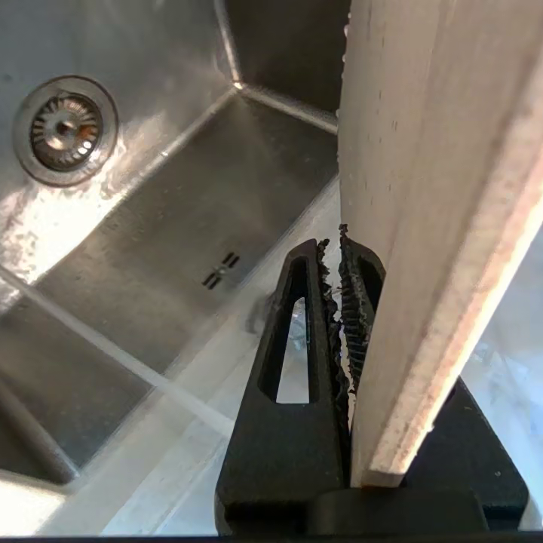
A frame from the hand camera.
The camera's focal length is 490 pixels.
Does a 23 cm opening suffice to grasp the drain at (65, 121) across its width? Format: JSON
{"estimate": true}
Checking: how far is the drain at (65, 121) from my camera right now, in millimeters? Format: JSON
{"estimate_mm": 493}
